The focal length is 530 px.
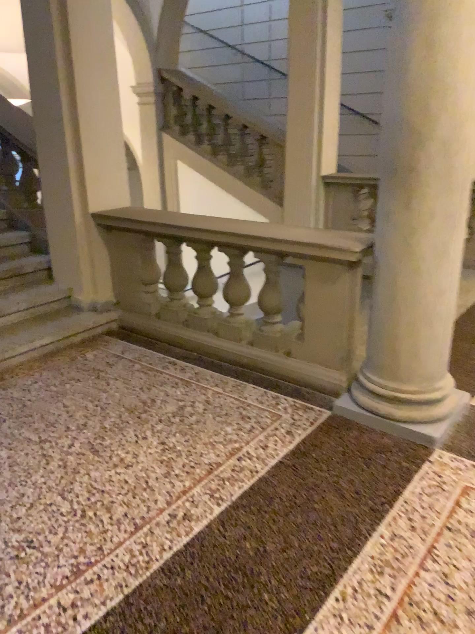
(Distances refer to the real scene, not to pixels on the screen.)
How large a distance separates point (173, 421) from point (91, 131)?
2.10 m

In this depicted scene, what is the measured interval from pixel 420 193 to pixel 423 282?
1.29 feet

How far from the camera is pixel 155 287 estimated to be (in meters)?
3.69

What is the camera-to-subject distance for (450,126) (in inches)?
83.5

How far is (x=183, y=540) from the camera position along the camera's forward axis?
1940 millimetres

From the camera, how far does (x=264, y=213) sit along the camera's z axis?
3.43 m

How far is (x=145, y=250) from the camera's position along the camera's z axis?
3.66 meters

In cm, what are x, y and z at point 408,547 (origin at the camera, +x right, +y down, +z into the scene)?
(61, 85, 188)

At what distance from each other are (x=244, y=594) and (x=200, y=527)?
35cm

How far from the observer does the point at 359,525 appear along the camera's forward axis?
199cm

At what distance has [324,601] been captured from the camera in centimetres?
167

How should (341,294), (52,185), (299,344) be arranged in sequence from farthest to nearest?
(52,185) → (299,344) → (341,294)

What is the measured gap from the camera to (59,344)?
11.6 ft

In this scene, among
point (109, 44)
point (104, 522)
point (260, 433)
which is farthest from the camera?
point (109, 44)

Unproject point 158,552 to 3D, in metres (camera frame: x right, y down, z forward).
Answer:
(-0.28, 0.87, 1.89)

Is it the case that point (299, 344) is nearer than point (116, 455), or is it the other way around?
point (116, 455)

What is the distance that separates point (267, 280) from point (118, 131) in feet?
5.03

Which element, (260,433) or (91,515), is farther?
(260,433)

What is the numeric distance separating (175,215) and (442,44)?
1863 mm

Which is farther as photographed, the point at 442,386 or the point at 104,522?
the point at 442,386

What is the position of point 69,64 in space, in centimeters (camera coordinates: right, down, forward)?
(-110, -162, 348)

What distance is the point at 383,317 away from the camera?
2.50 m

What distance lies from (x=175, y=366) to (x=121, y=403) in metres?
0.53
